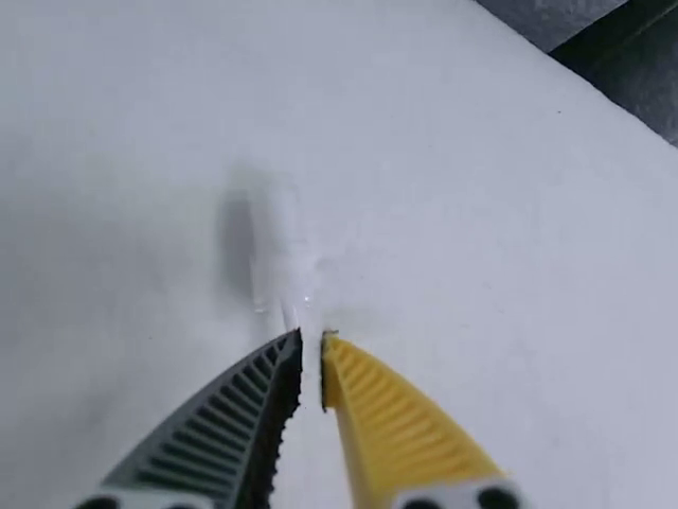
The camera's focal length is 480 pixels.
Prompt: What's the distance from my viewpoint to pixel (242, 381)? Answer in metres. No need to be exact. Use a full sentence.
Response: The estimated depth of pixel (242, 381) from the camera is 0.11 m.

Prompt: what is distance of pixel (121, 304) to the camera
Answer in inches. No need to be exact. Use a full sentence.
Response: In this image, the depth of pixel (121, 304) is roughly 6 in.

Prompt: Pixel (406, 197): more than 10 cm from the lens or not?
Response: yes

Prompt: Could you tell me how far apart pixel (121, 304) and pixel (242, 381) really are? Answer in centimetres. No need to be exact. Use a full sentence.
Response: A straight line from pixel (121, 304) to pixel (242, 381) would be 7 cm long.

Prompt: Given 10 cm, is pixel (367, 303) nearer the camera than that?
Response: no

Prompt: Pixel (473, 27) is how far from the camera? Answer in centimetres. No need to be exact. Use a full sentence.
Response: Pixel (473, 27) appears at a camera distance of 25 cm.

